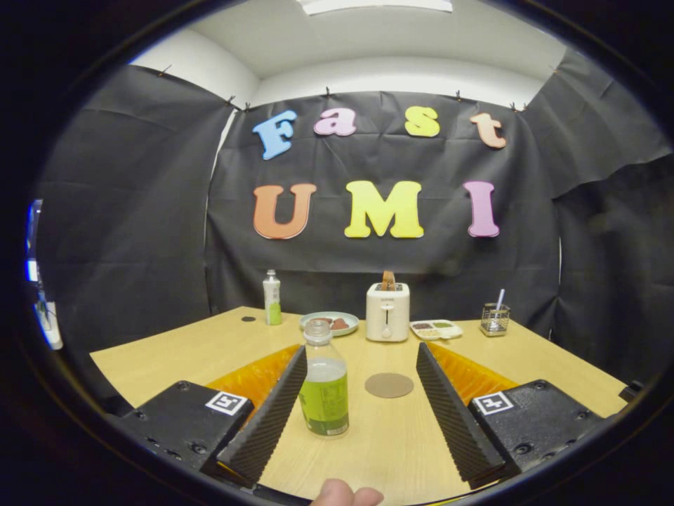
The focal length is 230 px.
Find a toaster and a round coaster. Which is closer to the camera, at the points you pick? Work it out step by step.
Toaster: at (385, 301), depth ≈ 57.8 cm
Round coaster: at (389, 385), depth ≈ 34.3 cm
Depths: 34.3 < 57.8
Closer to the camera: round coaster
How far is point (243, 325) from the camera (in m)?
0.643
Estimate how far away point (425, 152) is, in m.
0.910
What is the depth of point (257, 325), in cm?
66.5
